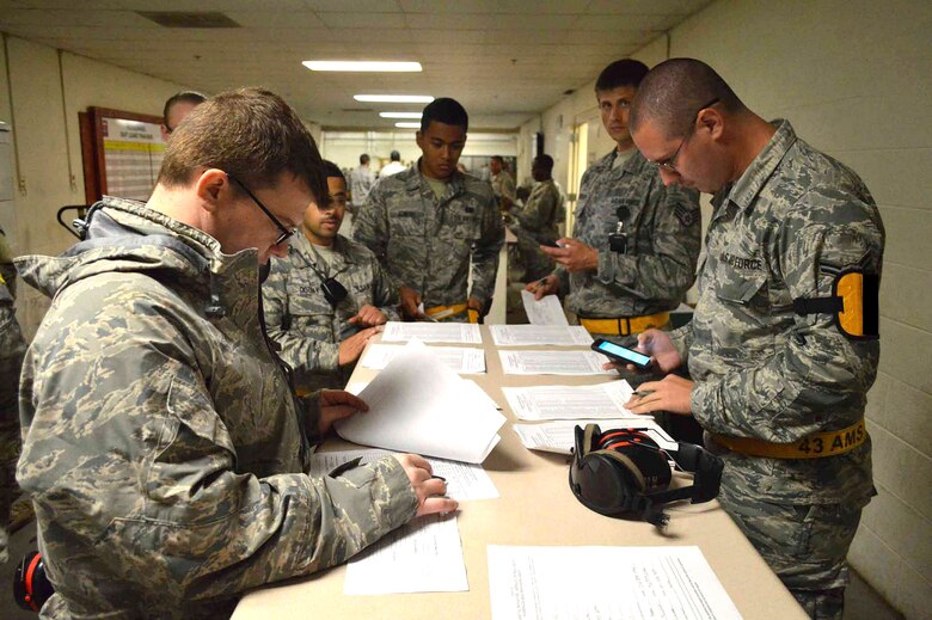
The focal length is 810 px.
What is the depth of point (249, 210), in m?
1.03
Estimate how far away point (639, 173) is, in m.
2.19
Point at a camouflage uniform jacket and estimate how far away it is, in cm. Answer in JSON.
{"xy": [765, 329], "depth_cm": 133.5}
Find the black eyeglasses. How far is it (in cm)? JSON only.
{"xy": [692, 129], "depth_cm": 140.2}
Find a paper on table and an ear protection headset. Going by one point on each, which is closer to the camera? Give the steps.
Paper on table: at (445, 468), depth ≈ 119.5 cm
Ear protection headset: at (637, 473), depth ≈ 106.3 cm
Depths: 106.3 < 119.5
Closer: ear protection headset
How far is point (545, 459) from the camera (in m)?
1.23
